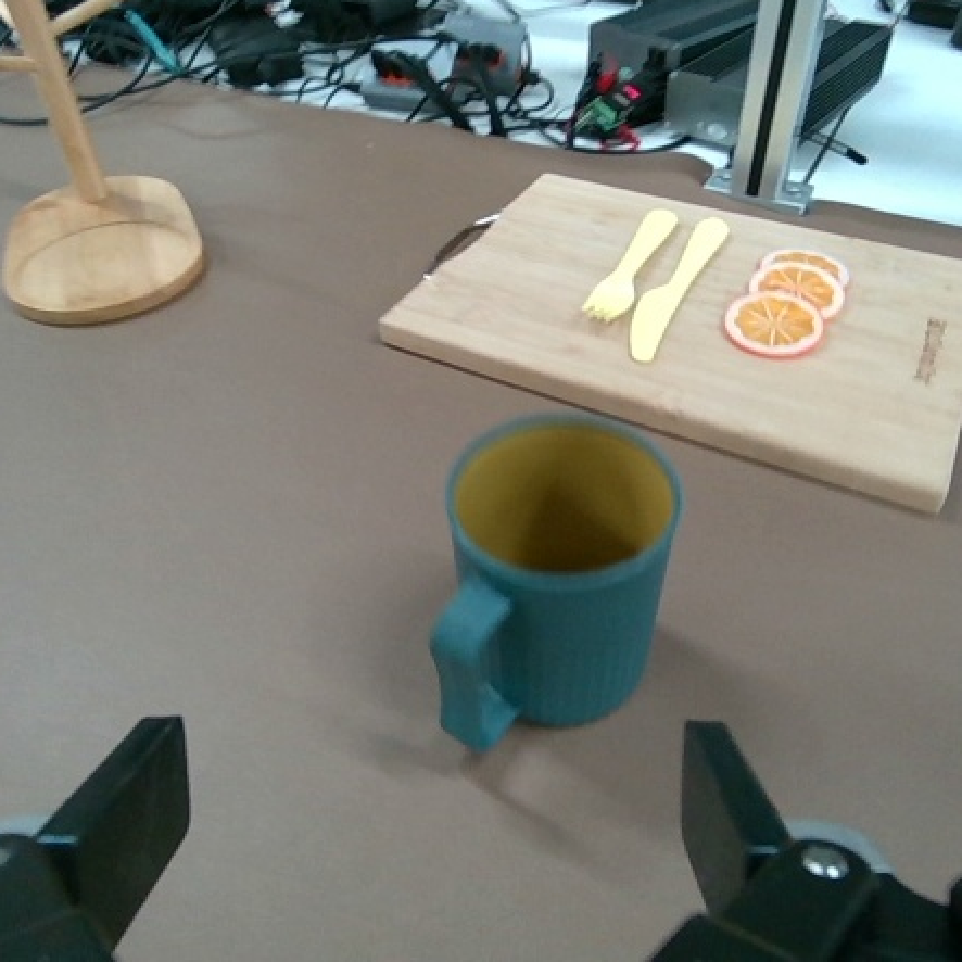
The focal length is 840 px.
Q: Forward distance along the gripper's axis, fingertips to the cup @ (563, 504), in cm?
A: 17.4 centimeters
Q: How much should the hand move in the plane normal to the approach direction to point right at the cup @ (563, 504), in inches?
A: right 1.6 inches / up 1.0 inches
